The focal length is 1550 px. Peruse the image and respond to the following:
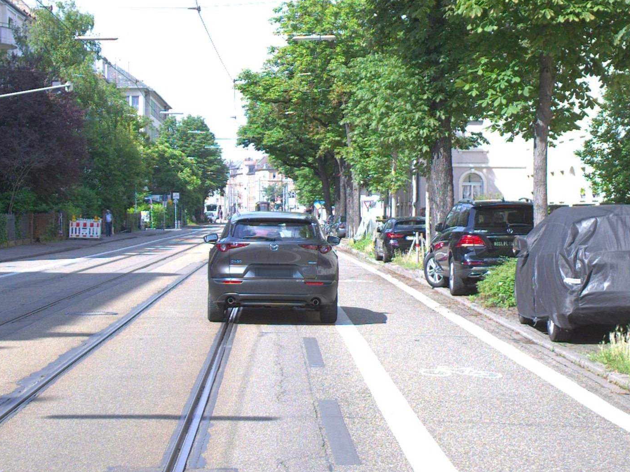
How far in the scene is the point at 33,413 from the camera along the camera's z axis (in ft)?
38.5

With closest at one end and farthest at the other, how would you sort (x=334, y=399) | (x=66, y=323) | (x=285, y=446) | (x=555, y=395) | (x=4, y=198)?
(x=285, y=446) < (x=334, y=399) < (x=555, y=395) < (x=66, y=323) < (x=4, y=198)

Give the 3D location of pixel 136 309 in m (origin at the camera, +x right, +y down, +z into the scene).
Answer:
(-2.72, 1.11, 23.58)

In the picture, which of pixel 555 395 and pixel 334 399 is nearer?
pixel 334 399

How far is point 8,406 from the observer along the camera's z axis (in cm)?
1207

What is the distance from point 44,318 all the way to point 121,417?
10270 mm

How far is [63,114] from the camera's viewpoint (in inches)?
2834

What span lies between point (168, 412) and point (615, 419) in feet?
11.5

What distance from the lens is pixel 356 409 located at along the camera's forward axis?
12.1 m

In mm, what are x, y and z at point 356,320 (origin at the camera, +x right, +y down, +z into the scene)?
(574, 1175, 21718)

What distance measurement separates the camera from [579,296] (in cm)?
1844

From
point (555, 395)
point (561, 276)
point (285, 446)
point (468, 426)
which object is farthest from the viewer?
point (561, 276)

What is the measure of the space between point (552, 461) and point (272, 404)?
9.70 ft

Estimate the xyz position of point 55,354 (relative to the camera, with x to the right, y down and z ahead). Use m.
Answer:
(-2.75, 1.25, 16.34)

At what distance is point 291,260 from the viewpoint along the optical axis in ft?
66.1

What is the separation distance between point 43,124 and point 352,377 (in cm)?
5859

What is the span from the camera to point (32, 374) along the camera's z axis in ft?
47.4

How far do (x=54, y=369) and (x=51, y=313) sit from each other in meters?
7.77

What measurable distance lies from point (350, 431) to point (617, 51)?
1482cm

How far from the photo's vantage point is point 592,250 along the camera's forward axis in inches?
728

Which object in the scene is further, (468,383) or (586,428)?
(468,383)

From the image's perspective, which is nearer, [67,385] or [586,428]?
[586,428]

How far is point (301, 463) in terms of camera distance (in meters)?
9.51
